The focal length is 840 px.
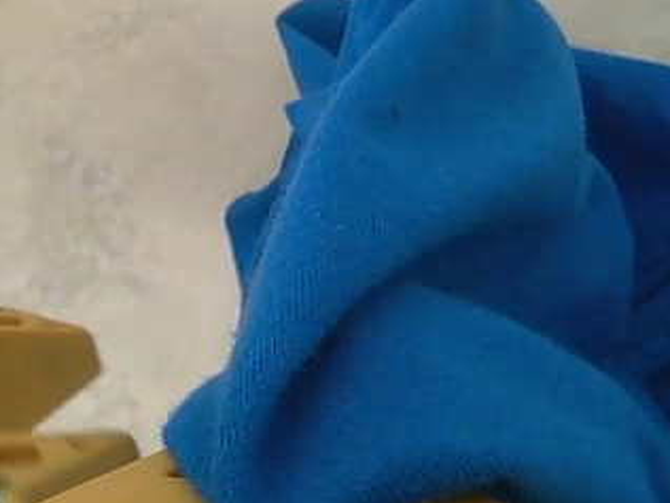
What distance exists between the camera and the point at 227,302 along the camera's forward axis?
41.7 cm

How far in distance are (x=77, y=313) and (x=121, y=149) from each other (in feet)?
0.322

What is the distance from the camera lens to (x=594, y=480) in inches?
3.44

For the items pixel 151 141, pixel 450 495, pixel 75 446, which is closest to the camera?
pixel 450 495

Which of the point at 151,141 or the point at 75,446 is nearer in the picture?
the point at 75,446

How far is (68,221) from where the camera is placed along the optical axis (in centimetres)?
49.5

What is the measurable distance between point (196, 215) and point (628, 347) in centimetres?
23.8

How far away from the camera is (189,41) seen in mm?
471

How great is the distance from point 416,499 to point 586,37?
1.013 ft

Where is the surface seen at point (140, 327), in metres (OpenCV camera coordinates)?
(-0.104, 0.040, 0.446)

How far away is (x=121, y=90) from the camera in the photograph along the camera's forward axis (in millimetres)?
493

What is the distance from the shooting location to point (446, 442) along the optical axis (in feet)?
0.242

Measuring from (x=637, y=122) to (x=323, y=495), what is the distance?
23.8 cm

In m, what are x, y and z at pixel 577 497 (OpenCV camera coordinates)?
(0.023, 0.023, 0.085)

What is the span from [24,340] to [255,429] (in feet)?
0.670

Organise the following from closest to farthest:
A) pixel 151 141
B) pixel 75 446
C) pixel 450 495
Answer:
pixel 450 495 < pixel 75 446 < pixel 151 141

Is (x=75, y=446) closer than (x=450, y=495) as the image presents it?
No

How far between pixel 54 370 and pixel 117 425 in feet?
0.625

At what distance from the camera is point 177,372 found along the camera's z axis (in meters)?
0.427

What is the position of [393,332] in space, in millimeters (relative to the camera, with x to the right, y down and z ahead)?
(6, 8, 84)

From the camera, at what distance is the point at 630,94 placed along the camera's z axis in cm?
27.6

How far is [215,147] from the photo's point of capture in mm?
443
